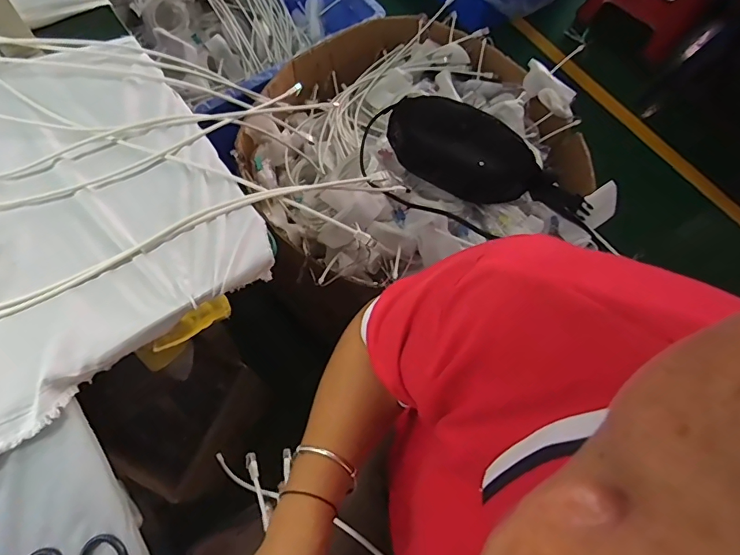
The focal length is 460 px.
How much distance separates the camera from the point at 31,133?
49.5 cm

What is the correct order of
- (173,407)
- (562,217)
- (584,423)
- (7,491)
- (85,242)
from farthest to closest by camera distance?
(173,407), (562,217), (85,242), (7,491), (584,423)

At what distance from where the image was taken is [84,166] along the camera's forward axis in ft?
1.594

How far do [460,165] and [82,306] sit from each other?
549 mm

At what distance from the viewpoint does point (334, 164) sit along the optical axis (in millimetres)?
880

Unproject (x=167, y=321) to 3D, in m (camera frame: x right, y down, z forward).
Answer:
(-0.198, 0.043, 0.446)

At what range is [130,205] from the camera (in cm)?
47.3

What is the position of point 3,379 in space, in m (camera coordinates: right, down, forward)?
(-0.332, 0.092, 0.408)

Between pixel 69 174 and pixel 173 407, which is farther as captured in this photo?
pixel 173 407

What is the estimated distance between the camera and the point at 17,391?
40.7 centimetres

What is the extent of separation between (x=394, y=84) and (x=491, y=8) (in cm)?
74.0

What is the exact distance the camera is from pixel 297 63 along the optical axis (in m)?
0.913

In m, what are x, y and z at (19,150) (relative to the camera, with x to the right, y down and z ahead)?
(-0.386, -0.140, 0.488)

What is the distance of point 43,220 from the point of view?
0.463m

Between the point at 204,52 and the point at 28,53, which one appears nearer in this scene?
the point at 28,53

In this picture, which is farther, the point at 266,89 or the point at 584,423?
the point at 266,89

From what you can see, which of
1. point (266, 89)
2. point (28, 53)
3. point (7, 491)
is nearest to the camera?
point (7, 491)

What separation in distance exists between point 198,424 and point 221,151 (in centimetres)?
62.8

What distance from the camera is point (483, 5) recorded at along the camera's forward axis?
57.33 inches

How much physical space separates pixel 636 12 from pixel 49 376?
1.923 m

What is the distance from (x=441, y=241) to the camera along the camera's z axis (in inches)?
28.40

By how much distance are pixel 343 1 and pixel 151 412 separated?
1.048m

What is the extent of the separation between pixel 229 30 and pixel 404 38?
0.429 metres
